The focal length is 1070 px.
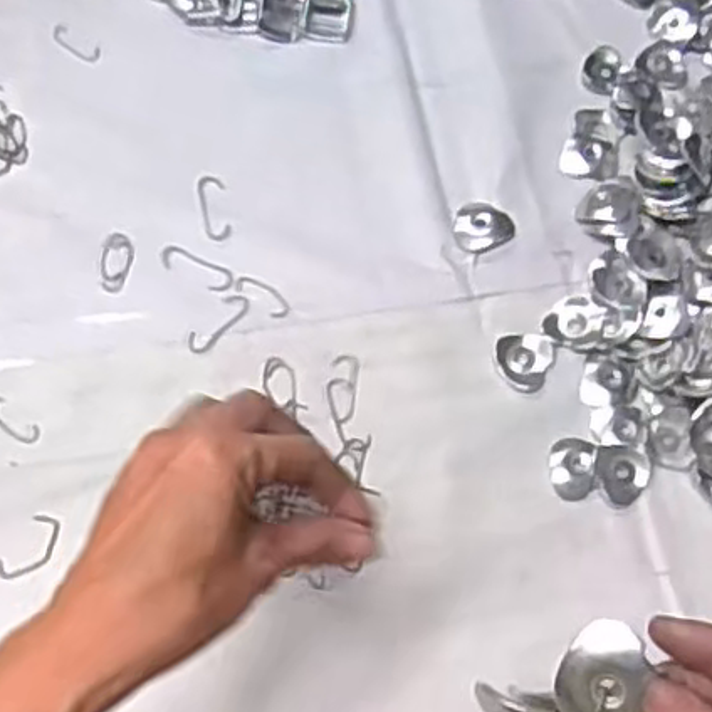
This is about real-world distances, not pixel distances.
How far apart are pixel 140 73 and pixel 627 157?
31.5 cm

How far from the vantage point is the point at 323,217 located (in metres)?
0.66

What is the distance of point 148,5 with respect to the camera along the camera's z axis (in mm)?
717

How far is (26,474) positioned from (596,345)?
1.096ft

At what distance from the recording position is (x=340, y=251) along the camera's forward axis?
2.146 ft

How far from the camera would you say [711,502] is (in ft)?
1.95

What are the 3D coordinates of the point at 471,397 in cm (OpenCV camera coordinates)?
(6.7, 2.4, 61.7)

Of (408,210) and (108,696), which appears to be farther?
(408,210)

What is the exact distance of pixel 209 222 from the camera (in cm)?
66.0

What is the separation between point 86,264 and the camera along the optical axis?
64.3 cm

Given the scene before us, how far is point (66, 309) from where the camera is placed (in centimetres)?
63.2

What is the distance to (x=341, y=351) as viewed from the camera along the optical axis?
63.0 centimetres

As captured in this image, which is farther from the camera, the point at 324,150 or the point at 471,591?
the point at 324,150

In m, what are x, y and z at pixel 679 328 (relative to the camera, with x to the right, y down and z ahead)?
(0.191, -0.016, 0.625)

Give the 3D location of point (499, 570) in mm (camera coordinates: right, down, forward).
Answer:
(79, 117, 577)

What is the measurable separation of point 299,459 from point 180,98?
379 mm

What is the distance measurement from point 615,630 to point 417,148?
42.1cm

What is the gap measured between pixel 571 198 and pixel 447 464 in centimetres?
19.4

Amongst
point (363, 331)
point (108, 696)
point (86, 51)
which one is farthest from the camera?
point (86, 51)

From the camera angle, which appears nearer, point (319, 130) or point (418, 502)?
point (418, 502)

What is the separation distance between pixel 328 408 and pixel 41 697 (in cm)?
31.3

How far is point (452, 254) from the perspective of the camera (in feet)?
2.15

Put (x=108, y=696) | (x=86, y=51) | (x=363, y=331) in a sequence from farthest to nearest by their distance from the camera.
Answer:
(x=86, y=51)
(x=363, y=331)
(x=108, y=696)
